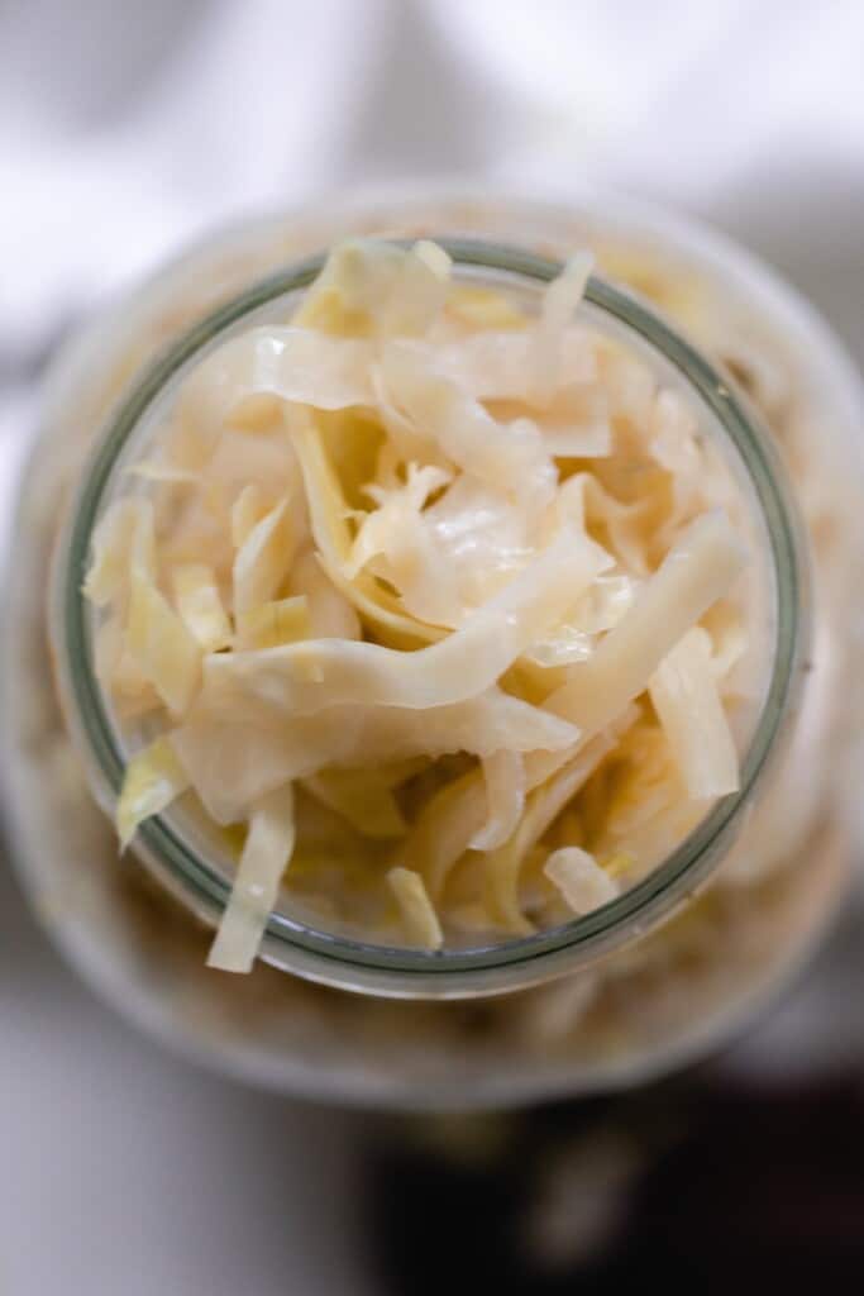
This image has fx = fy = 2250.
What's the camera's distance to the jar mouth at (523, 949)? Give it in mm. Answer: around 260 mm
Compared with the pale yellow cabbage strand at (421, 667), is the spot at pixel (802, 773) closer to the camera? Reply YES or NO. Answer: NO
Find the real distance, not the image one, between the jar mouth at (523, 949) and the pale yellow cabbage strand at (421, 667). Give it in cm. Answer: around 3.9 cm
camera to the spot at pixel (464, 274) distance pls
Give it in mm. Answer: around 280 mm
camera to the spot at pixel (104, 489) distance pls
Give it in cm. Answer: around 27.7 cm
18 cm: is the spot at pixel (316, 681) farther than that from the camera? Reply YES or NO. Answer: YES
